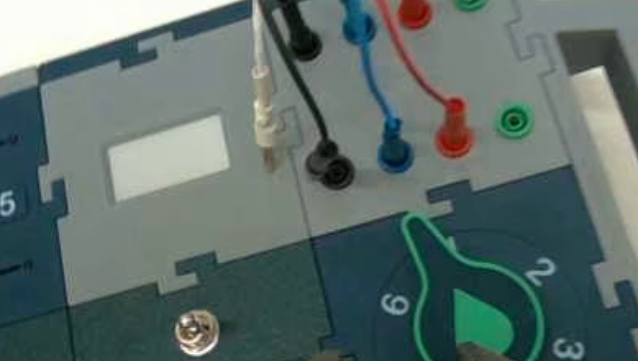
distance camera to the black plug tilted located at [322, 159]:
267 mm
depth at the green knob located at [471, 307]:
221 mm
farthest of point [540, 210] and point [102, 102]:
point [102, 102]
point [195, 66] camera depth:
296 mm
the light grey panel located at [79, 182] depth value:
290 mm
point [527, 166] depth:
252 mm
point [417, 171] depth (from camera):
261 mm
